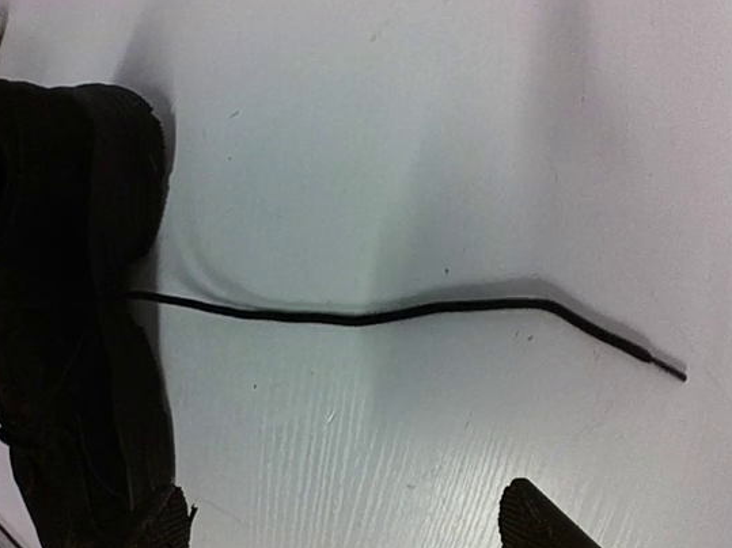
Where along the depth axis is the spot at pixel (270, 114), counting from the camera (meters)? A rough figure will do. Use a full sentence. Relative to the camera, the spot at pixel (270, 114) sits at a depth of 0.22 m.
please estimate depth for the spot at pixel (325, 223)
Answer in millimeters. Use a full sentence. The spot at pixel (325, 223) lies at roughly 203 mm from the camera.
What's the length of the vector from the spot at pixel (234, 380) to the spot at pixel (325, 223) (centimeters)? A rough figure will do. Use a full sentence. The distance from the spot at pixel (234, 380) to the spot at pixel (325, 223) is 9 cm.
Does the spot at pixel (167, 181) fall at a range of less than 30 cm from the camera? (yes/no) yes
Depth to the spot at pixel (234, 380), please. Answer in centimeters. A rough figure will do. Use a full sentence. From where the picture was taken, the spot at pixel (234, 380) is about 22 cm away.
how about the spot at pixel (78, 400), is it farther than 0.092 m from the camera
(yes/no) yes
